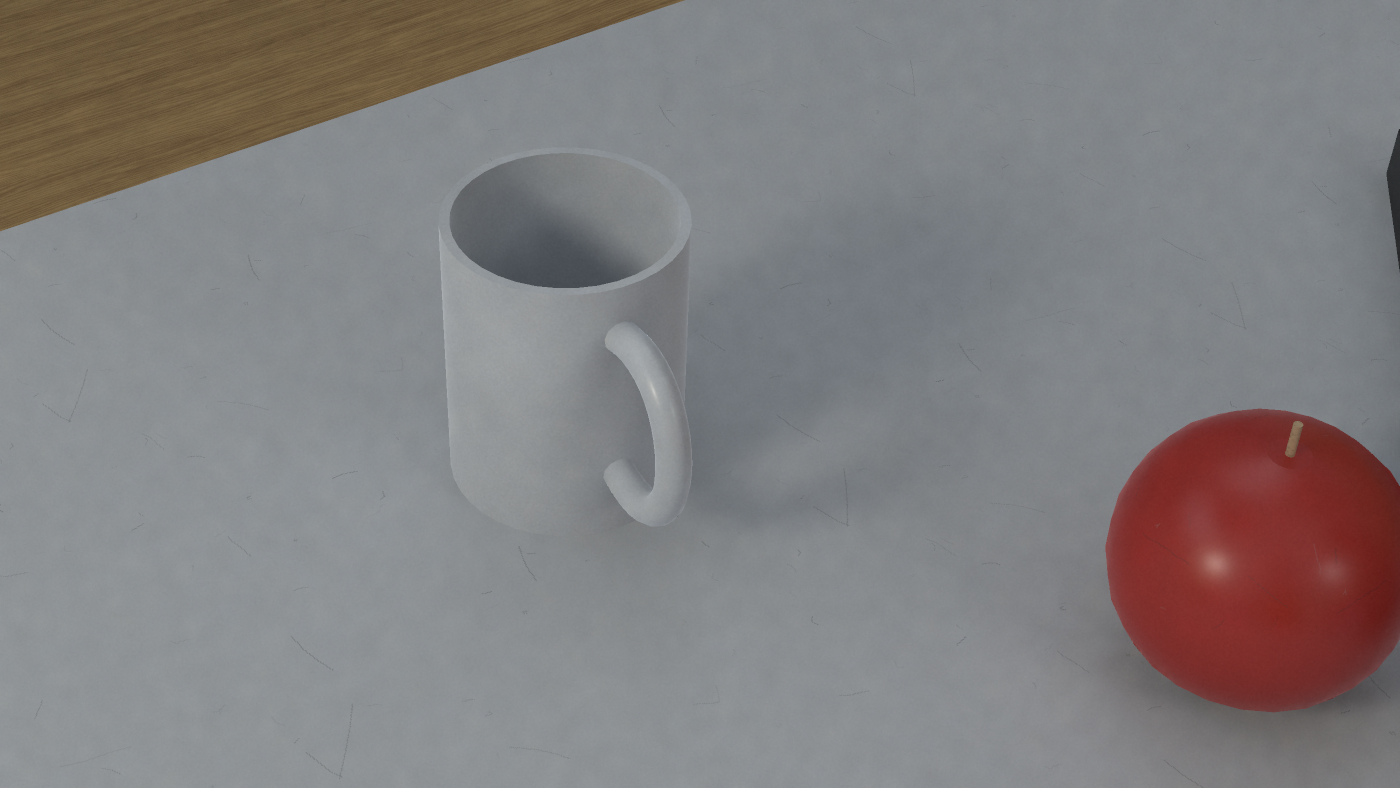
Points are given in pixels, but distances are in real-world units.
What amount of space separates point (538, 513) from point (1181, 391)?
0.701 feet

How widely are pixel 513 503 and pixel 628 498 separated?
0.039 meters

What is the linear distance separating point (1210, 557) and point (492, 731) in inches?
7.57

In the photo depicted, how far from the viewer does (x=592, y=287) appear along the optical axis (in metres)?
0.591

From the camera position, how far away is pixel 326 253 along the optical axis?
74.5cm

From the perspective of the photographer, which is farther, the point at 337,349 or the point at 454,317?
the point at 337,349

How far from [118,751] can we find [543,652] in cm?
11.5

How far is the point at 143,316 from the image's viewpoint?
716 mm

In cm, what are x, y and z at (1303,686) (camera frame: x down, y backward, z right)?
(7.5, -56.6, 15.4)

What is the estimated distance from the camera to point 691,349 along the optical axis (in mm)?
713

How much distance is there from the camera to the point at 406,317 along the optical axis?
2.364ft

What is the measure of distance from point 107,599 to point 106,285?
0.146 metres

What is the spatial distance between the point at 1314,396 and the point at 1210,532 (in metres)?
0.164

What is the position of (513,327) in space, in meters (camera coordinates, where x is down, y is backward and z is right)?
(-0.018, -0.598, -0.050)

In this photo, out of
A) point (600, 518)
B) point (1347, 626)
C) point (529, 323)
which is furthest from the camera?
point (600, 518)

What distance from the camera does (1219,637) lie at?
561 mm

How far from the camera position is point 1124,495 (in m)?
0.591

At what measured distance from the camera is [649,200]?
0.638 m

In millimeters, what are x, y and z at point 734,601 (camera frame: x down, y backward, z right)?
(59, -627, 10)

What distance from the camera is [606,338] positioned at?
599 mm

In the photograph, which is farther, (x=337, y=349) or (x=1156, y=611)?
(x=337, y=349)

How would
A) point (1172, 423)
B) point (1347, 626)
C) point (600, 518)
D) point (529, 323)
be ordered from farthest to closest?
point (1172, 423) > point (600, 518) > point (529, 323) > point (1347, 626)
